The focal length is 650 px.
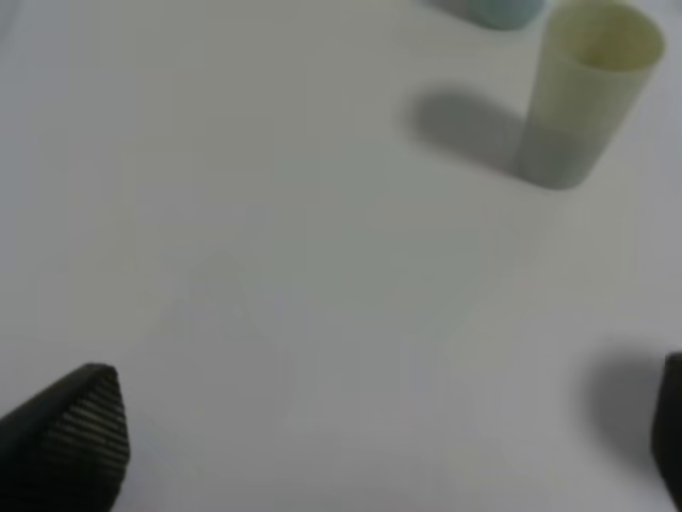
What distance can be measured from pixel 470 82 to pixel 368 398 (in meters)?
0.279

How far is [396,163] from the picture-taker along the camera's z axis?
44.0cm

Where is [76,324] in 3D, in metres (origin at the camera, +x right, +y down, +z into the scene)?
(-0.143, 0.039, 0.354)

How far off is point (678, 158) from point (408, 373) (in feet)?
0.839

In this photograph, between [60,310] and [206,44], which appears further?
[206,44]

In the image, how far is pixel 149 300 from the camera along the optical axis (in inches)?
14.37

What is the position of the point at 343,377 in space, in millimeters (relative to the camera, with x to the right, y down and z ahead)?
(2, 64, 335)

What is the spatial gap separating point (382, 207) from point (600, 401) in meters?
0.170

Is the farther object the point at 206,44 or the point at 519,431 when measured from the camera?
the point at 206,44

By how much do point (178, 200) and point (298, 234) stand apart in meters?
0.083

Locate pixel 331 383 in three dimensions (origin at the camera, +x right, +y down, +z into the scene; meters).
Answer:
(-0.004, 0.067, 0.333)

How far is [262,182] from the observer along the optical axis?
426 mm

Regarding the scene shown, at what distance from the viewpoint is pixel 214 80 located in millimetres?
496

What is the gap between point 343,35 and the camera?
0.537m

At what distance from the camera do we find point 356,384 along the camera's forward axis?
0.333 m

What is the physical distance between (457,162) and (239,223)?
0.505 feet

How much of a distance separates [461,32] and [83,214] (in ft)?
1.094

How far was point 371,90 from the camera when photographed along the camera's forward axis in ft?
1.610

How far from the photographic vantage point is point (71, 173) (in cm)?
42.9

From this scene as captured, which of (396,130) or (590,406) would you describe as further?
(396,130)

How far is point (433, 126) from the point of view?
466 millimetres
